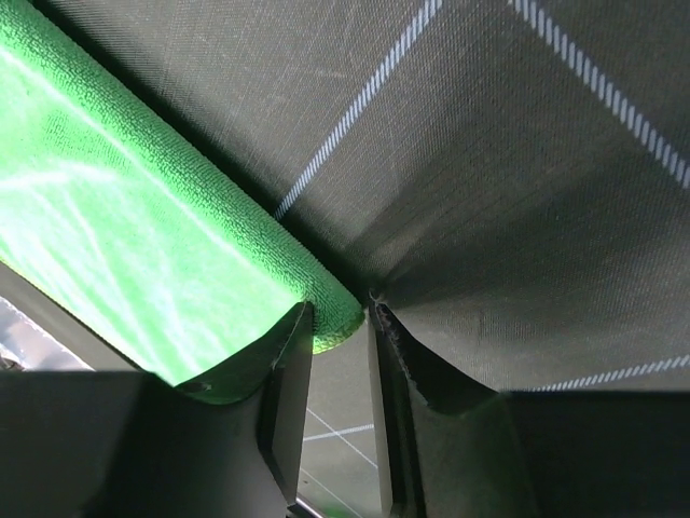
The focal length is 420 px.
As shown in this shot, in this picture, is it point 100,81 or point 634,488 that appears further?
point 100,81

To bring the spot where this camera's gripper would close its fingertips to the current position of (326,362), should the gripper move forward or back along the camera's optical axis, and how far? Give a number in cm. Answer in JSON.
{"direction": "forward", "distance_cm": 5.3}

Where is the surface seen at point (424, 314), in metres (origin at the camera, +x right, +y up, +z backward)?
(0.027, -0.019, -0.146)

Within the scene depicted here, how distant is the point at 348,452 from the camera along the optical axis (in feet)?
0.88

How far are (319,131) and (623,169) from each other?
7.4 centimetres

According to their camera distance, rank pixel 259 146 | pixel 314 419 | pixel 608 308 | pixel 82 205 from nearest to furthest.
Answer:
pixel 608 308 → pixel 259 146 → pixel 82 205 → pixel 314 419

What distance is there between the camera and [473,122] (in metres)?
0.10

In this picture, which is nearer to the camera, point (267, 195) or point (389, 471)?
point (389, 471)

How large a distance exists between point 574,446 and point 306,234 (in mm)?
123

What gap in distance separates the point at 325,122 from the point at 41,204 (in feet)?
0.62

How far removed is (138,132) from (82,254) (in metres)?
0.14

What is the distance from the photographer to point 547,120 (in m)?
0.09

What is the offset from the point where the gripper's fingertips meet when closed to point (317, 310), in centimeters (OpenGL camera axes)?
(-0.7, 0.0, 0.3)

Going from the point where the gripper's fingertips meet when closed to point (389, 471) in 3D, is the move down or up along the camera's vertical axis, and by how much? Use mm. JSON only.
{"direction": "down", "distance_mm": 22}

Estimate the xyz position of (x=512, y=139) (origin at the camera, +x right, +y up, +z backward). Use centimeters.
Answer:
(3.7, 2.6, -9.3)

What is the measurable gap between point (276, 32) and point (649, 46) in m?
0.08

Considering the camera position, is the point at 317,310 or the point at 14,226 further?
the point at 14,226

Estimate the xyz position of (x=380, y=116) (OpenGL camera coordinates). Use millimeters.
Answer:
(8, 36, -105)

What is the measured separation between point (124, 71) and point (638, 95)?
147 mm

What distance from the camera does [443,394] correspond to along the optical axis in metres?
0.04

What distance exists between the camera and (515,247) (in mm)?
111

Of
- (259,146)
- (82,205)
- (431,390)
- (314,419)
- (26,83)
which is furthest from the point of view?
(314,419)

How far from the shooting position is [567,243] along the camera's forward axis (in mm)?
103

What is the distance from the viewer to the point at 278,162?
0.13m

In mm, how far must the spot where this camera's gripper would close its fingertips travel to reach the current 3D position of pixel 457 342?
43

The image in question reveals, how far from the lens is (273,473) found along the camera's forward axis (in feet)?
0.24

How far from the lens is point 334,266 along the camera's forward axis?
152 mm
